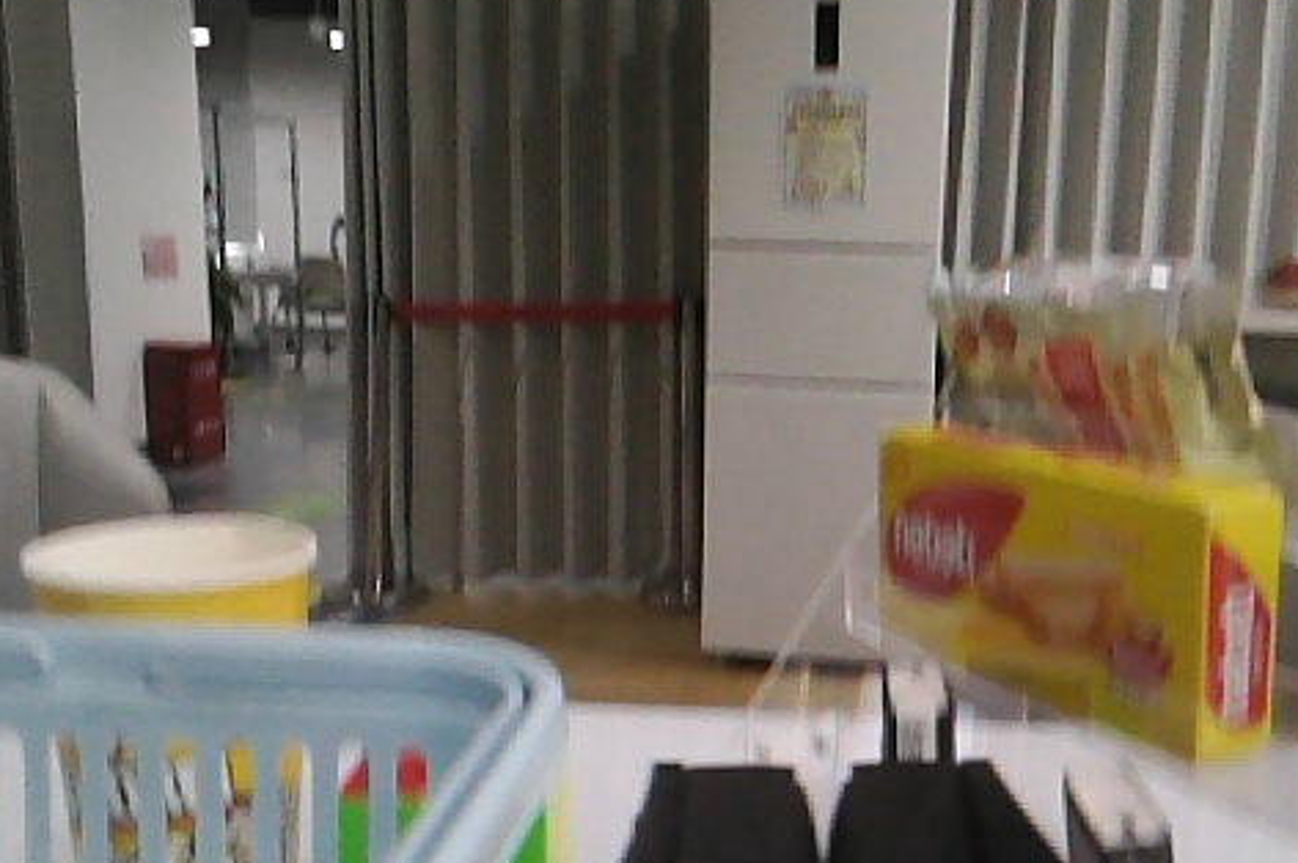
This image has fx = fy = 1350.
Q1. 4.3 cm of clearance, enough for the yellow wafer box at pixel (1104,586)? (yes/no)
A1. No.

Q2. Find the distance between the yellow wafer box at pixel (1104,586) and the camera. Measure in cm.
A2. Approximately 49 cm.

